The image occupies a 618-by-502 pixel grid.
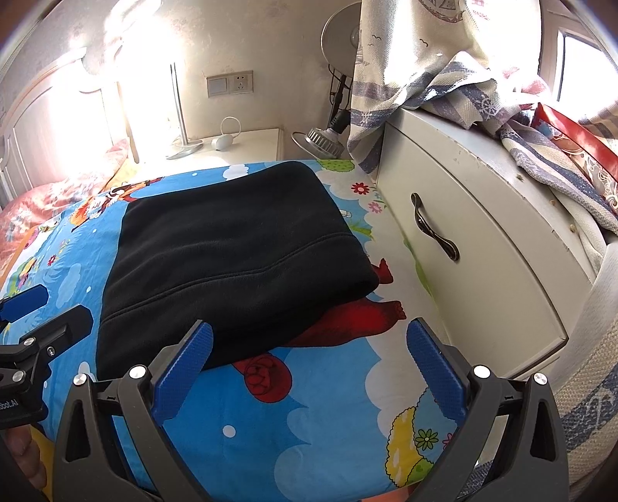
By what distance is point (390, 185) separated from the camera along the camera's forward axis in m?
0.403

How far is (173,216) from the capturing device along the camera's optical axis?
11.14 inches

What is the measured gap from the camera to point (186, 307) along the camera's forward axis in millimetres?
177

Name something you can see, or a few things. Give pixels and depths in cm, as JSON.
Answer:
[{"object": "curtain", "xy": [444, 77], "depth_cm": 23.3}, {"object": "white drawer cabinet", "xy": [483, 247], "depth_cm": 18.9}, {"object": "sheet", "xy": [309, 417], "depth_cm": 18.4}]

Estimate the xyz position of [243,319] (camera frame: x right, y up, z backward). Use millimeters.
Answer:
(-52, -49, -175)

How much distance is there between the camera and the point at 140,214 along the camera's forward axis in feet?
0.958

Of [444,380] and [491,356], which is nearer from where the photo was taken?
[444,380]

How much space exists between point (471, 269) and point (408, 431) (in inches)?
6.92

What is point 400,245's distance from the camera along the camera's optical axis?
0.340 meters

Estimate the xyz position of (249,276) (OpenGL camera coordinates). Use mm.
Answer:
(-54, -17, -203)

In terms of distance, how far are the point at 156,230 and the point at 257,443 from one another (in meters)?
0.279

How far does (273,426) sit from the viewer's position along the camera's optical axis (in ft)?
0.579

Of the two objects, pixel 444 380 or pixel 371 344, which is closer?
pixel 444 380

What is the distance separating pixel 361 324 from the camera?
253 mm

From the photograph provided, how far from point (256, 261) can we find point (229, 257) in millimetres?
29

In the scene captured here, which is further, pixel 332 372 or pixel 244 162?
pixel 244 162

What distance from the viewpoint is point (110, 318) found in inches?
6.87

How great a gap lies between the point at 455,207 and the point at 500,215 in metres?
0.073
